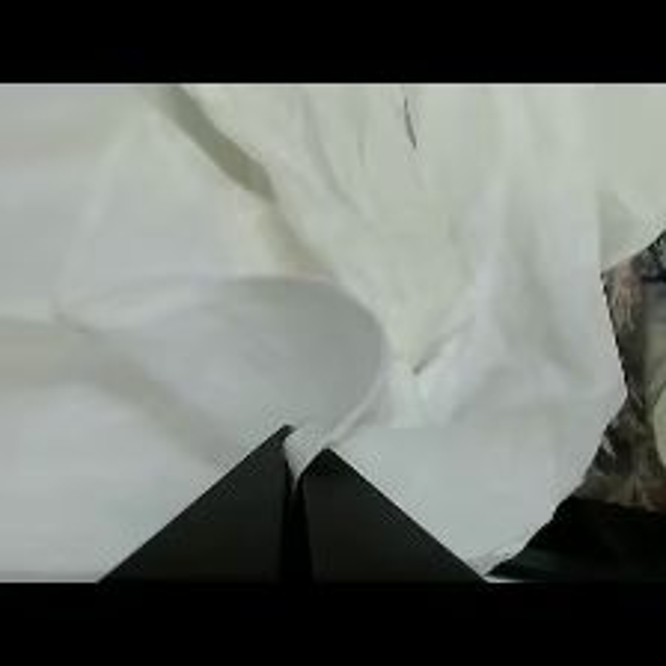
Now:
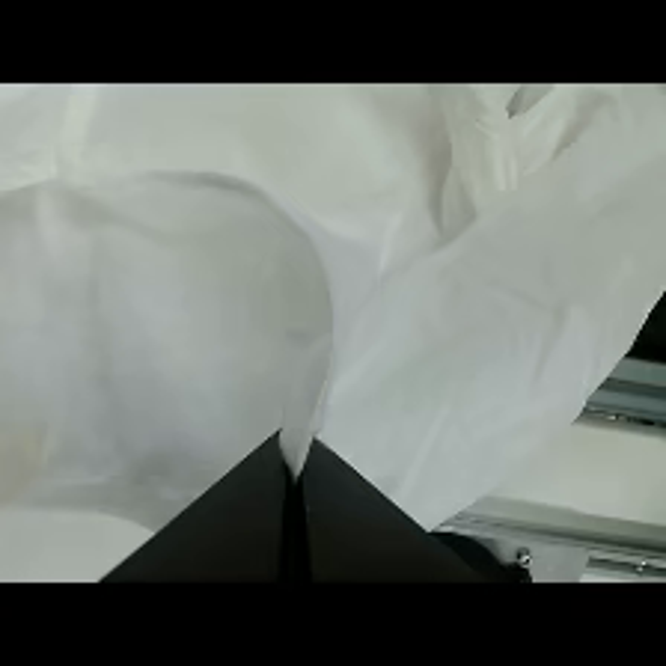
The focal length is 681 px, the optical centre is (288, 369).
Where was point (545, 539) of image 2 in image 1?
out of view
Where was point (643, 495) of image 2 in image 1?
out of view
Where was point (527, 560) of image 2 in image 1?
out of view
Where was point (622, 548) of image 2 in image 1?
out of view
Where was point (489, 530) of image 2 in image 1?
out of view
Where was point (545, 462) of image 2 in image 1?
out of view
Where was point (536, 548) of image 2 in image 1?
out of view
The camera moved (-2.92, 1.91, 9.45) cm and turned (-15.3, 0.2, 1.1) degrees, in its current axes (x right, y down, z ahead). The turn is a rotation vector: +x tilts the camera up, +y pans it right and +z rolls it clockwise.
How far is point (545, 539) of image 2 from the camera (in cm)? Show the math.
Match in image 1: out of view, so can't triangulate
Estimated depth ≈ 42.8 cm
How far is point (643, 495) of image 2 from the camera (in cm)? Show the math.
Match in image 1: out of view, so can't triangulate
Estimated depth ≈ 42.8 cm
